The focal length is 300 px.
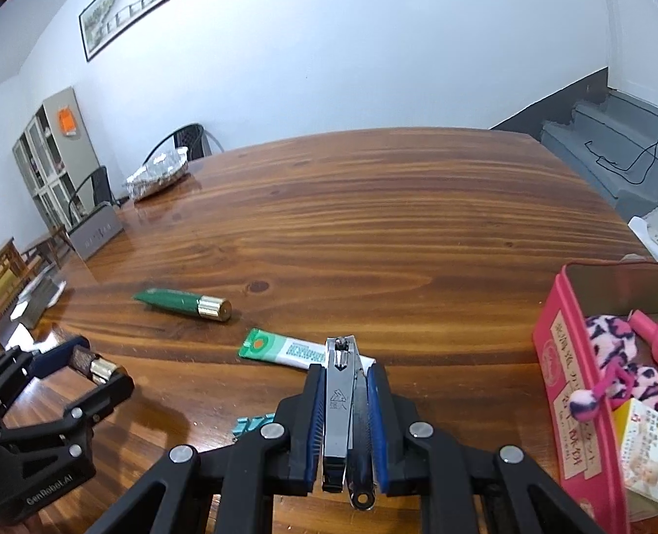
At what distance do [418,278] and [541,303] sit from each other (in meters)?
0.103

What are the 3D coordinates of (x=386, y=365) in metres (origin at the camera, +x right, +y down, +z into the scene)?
(0.035, 0.060, 0.175)

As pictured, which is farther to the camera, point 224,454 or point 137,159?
point 137,159

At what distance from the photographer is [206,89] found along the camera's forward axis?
171.2 centimetres

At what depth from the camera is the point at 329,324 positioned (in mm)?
210

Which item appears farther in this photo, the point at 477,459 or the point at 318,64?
the point at 318,64

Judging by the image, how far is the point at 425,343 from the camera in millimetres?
183

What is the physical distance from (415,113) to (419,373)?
68.37 inches

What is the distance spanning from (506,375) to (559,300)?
2.23 inches

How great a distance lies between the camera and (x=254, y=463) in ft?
0.192

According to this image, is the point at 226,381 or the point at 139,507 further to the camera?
the point at 226,381

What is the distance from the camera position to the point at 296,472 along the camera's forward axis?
6.0 centimetres

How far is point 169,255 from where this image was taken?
345 mm

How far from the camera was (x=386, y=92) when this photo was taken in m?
1.508

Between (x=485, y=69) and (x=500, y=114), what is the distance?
28.2cm

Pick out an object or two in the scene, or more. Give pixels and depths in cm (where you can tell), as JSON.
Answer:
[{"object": "bottle", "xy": [86, 362]}, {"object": "cabinet", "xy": [56, 152]}, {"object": "pink tin", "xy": [553, 359], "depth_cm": 13.2}, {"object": "metal nail clipper", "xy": [338, 402], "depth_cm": 9.6}]

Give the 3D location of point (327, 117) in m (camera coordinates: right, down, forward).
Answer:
(-0.018, -0.927, 1.701)

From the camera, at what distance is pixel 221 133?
1923 mm
